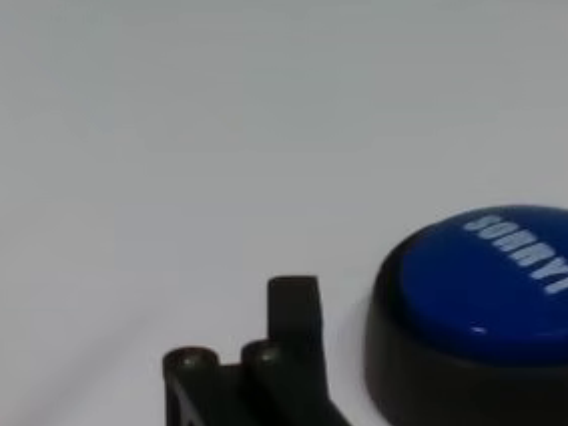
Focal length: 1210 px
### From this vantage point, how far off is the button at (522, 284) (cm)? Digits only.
30.7

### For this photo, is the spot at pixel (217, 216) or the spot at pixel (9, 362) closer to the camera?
spot at pixel (9, 362)

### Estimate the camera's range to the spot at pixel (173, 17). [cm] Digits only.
63.7

